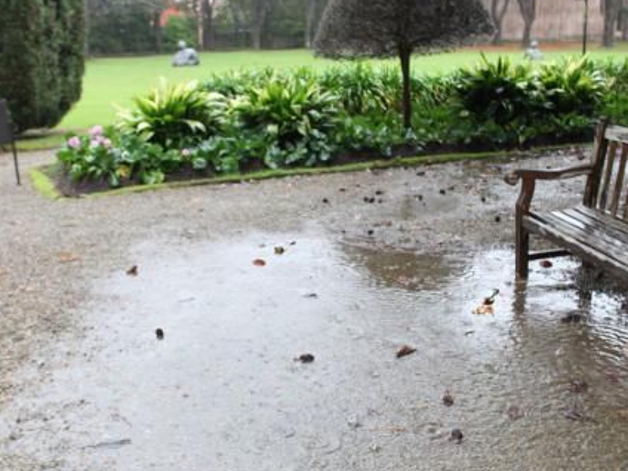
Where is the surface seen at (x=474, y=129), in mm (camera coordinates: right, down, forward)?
(2271, -1483, 11861)

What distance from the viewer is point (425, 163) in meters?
11.0

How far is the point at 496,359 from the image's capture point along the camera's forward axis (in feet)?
14.8

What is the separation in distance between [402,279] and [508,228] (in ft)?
5.86

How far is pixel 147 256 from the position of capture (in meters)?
6.94

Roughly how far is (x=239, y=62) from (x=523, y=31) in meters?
22.8

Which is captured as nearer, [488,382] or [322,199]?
[488,382]

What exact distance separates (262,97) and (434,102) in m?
3.35

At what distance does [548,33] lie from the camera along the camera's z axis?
54.5 meters

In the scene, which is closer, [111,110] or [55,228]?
[55,228]

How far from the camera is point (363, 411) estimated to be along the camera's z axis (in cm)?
397

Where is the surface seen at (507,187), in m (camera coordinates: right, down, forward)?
(2.19, -0.54, 9.45)

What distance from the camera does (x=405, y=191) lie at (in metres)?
9.26

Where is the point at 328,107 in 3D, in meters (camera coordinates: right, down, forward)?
(0.20, -1.76, 11.69)

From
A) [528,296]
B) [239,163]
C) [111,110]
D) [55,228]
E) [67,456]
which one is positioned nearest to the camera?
[67,456]

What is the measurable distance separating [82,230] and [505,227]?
3949 mm

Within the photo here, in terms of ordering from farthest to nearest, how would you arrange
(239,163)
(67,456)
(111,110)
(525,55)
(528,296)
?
(525,55), (111,110), (239,163), (528,296), (67,456)

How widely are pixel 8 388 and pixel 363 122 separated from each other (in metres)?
8.30

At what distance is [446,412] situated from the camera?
391cm

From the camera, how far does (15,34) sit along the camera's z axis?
46.9 ft

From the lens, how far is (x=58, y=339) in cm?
511

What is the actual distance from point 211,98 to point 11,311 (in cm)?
666

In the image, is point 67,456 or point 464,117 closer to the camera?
point 67,456
